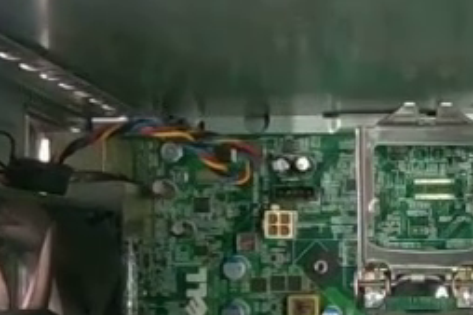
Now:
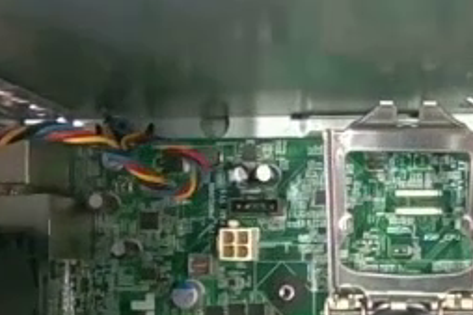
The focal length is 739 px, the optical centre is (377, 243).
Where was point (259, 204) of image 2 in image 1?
[298, 190]
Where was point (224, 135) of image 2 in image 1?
[265, 131]
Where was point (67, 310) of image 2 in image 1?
[132, 281]
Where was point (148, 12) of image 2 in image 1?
[229, 33]
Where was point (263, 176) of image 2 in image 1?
[302, 166]
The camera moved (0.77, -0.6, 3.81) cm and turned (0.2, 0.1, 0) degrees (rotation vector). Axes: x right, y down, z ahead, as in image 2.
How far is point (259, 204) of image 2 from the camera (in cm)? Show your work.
Match in image 1: (298, 190)
Lens distortion: small
Without the rotation = (298, 190) rotated by (-0.2, -0.1, 0) degrees = (297, 193)
Parallax in x = 297 - 259 = 38 px
Pixels from centre = 297 - 377 = -80 px
Depth = (focal length · move right - pixels from centre · move ahead) / parallax = (739 · 0.77 - (-80) · 3.81) / 38 = (569.03 - (-304.8)) / 38 = 873.83 / 38 = 23.0 cm
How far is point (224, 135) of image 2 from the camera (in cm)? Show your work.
Match in image 1: (265, 131)
Lens distortion: small
Without the rotation = (265, 131) rotated by (-0.2, -0.1, 0) degrees = (264, 134)
Parallax in x = 264 - 224 = 40 px
Pixels from centre = 264 - 377 = -113 px
Depth = (focal length · move right - pixels from centre · move ahead) / parallax = (739 · 0.77 - (-113) · 3.81) / 40 = (569.03 - (-430.53)) / 40 = 999.56 / 40 = 25.0 cm
